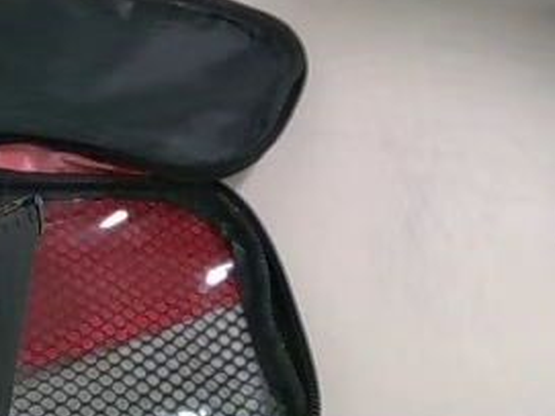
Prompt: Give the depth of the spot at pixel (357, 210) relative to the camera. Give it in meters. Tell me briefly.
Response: Somewhere near 0.292 metres.

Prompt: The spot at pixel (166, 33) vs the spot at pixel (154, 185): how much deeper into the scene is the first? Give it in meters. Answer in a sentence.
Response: The spot at pixel (166, 33) is 0.069 metres farther back.

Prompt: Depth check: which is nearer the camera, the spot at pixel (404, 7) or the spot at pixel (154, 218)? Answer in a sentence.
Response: I'd say the spot at pixel (154, 218).

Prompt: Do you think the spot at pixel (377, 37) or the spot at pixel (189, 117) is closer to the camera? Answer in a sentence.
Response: The spot at pixel (189, 117) is in front.

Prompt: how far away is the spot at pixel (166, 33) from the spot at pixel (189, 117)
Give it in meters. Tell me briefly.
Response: approx 0.056 metres

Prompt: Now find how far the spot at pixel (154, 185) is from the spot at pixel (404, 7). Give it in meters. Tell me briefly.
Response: 0.173 metres or so.

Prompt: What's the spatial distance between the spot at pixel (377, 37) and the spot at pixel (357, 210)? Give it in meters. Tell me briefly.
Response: Somewhere around 0.105 metres.

